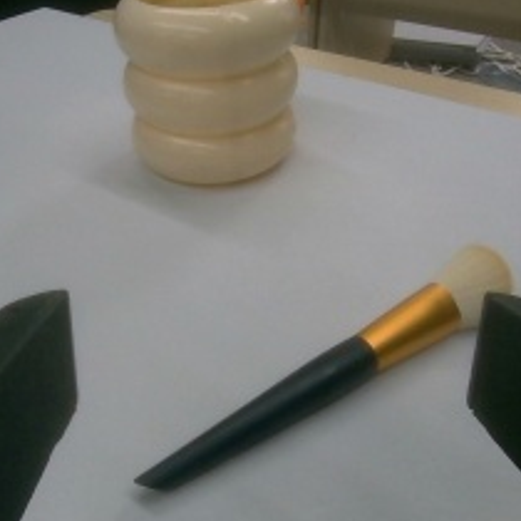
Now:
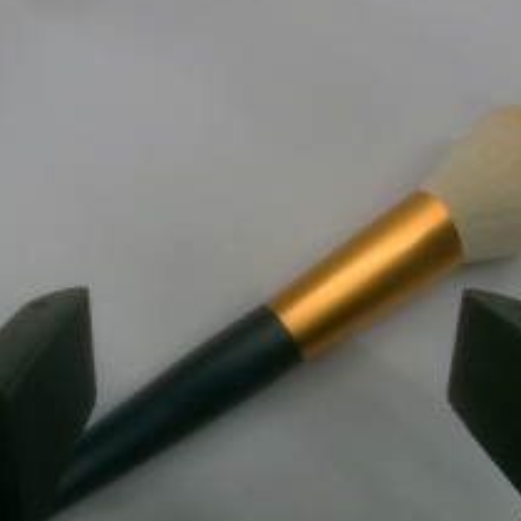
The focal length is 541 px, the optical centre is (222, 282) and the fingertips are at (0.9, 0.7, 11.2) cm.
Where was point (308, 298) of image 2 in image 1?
[381, 331]
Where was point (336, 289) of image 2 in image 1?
[395, 327]
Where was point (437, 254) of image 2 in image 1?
[449, 314]
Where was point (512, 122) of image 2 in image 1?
[476, 251]
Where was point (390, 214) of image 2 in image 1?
[418, 293]
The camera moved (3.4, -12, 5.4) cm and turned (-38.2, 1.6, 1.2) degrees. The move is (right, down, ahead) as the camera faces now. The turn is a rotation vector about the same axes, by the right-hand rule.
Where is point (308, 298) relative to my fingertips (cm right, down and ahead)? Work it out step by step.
Match in image 1: (381, 331)
Lens distortion: small
With the camera's turn undone = (381, 331) rotated by (38.2, -1.6, -1.2) degrees = (389, -73)
Disparity in y = -73 - 298 = -371 px
Pixels from centre = -73 - 282 = -355 px
Depth = (focal length · move down - pixels from centre · move ahead) / disparity = (541 · (-12) - (-355) · 5.4) / (-371) = (-6492 - (-1917)) / (-371) = -4575 / (-371) = 12.3 cm
Right of the camera = (x - centre x) · depth / focal length = (308 - 222) · 12.3 / 541 = 2.0 cm
Down from the camera = (y - centre y) · depth / focal length = (298 - 282) · 12.3 / 541 = 0.4 cm
Offset = (right, down, depth) - fingertips = (2.0, 0.4, 12.3) - (0.9, 0.7, 11.2) = (1.1, -0.3, 1.1) cm
If I closed now, would that point be between the fingertips? maybe
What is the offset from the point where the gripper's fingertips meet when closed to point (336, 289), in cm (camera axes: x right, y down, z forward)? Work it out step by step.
Match in image 1: (395, 327)
Lens distortion: small
With the camera's turn undone = (395, 327) rotated by (38.2, -1.6, -1.2) degrees = (407, -78)
Disparity in y = -78 - 289 = -367 px
Pixels from centre = -78 - 282 = -360 px
Depth = (focal length · move down - pixels from centre · move ahead) / disparity = (541 · (-12) - (-360) · 5.4) / (-367) = (-6492 - (-1944)) / (-367) = -4548 / (-367) = 12.4 cm
Right of the camera = (x - centre x) · depth / focal length = (336 - 222) · 12.4 / 541 = 2.6 cm
Down from the camera = (y - centre y) · depth / focal length = (289 - 282) · 12.4 / 541 = 0.2 cm
Offset = (right, down, depth) - fingertips = (2.6, 0.2, 12.4) - (0.9, 0.7, 11.2) = (1.7, -0.5, 1.2) cm
If I closed now, would that point be between the fingertips? maybe
